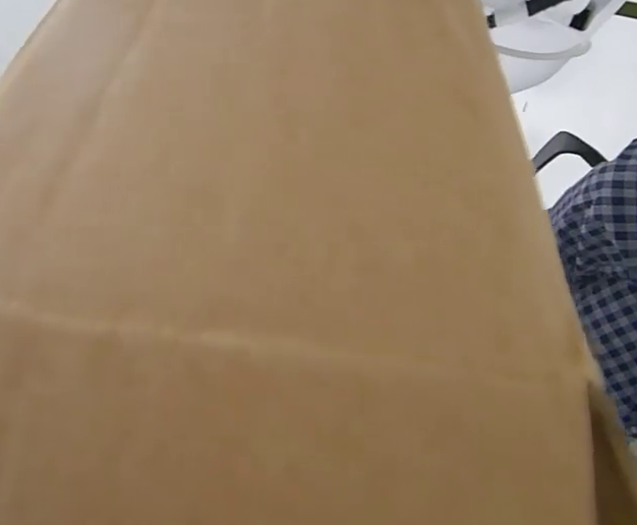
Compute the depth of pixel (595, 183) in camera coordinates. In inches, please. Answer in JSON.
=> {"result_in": 24.8}
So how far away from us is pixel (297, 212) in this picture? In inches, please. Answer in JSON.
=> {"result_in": 2.6}
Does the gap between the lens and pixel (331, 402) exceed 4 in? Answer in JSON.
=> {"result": false}
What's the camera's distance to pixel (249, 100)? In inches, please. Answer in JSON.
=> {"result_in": 2.9}
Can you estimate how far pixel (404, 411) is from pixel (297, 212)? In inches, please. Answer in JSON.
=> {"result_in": 1.0}
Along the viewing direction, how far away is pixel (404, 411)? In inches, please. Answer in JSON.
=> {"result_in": 2.2}
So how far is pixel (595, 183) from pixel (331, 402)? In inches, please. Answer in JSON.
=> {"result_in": 26.6}
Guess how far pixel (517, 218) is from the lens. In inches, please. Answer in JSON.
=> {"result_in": 2.7}
